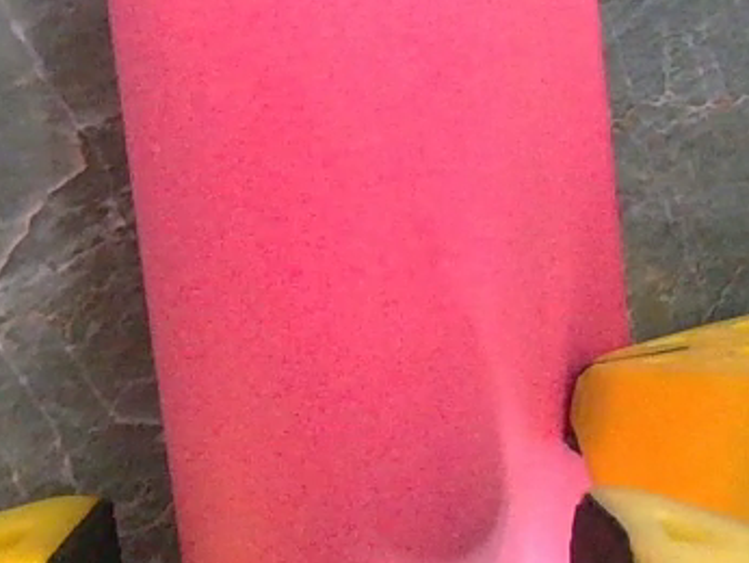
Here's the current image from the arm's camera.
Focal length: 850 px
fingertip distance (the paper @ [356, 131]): 0.04m
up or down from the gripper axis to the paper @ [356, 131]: up
